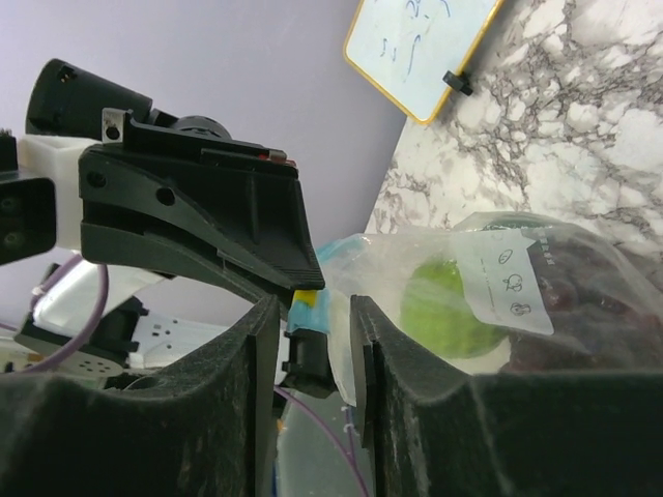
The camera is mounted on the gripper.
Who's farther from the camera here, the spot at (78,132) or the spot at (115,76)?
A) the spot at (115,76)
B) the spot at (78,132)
A
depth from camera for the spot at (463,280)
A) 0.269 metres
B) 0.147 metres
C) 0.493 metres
A
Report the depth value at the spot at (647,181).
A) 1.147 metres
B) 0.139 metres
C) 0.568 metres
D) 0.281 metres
D
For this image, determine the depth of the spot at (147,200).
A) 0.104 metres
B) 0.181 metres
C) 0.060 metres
B
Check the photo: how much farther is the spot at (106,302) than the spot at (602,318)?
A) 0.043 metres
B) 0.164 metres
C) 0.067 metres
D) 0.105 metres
B
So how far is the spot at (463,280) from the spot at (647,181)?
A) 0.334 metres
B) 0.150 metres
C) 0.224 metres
B
